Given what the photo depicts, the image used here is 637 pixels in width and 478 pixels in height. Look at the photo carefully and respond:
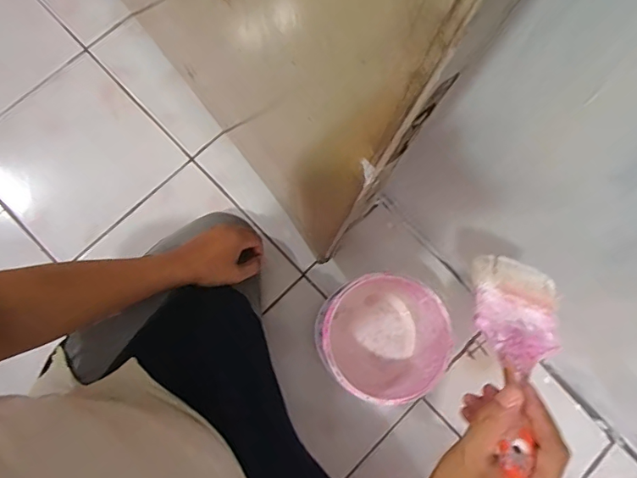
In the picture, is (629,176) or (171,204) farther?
(171,204)

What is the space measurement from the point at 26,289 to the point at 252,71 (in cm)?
64.6

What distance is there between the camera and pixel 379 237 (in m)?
0.921

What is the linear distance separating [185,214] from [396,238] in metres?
0.408

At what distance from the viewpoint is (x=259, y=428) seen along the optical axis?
0.605 metres

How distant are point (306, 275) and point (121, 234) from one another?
0.356 m

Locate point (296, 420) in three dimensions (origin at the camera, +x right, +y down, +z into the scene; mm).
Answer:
(-38, 324, 853)

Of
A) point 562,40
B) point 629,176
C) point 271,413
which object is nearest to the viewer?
point 562,40

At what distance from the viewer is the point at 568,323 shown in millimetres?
698

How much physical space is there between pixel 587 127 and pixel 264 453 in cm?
50.2

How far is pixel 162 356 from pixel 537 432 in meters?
0.446

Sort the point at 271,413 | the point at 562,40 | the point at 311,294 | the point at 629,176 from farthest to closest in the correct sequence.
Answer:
the point at 311,294, the point at 271,413, the point at 629,176, the point at 562,40

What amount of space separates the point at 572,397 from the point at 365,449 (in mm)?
395

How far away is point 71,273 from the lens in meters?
0.519

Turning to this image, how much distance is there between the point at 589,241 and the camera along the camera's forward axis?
516mm

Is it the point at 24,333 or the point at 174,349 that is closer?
the point at 24,333

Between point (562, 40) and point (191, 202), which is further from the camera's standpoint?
point (191, 202)

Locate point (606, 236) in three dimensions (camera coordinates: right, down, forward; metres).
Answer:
(0.294, -0.003, 0.488)

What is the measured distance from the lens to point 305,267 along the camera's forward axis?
0.886 meters

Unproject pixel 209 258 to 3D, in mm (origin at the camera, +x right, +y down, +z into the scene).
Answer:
(-146, 27, 644)

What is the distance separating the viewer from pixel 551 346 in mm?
394

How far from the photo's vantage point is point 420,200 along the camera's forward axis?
0.821 metres

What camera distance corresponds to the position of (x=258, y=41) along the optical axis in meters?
0.935
